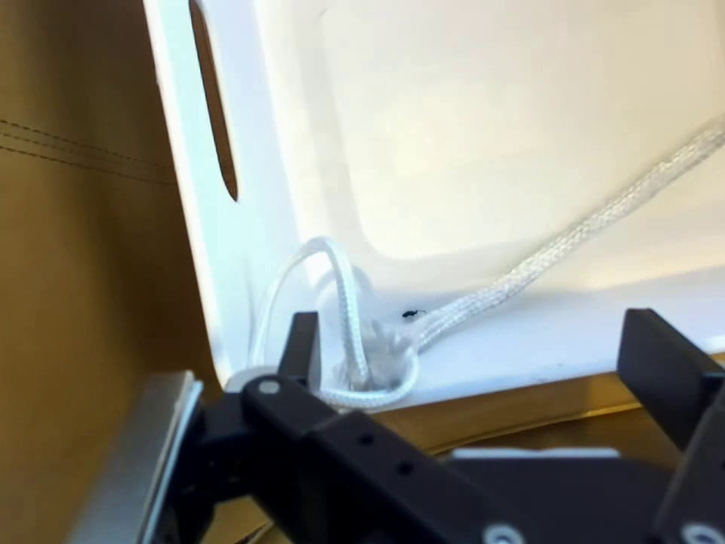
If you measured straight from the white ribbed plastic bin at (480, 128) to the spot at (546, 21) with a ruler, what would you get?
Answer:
I'd say 7.7 centimeters.
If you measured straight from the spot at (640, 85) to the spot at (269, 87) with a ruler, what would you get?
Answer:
I'd say 23.3 centimeters.
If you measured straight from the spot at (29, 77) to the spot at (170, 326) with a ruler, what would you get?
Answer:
I'd say 12.7 centimeters.
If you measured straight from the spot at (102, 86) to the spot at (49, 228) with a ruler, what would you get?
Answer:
I'd say 9.5 centimeters.
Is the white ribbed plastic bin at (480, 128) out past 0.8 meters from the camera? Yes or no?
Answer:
No.
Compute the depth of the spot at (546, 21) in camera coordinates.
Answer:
Approximately 34.4 centimeters.
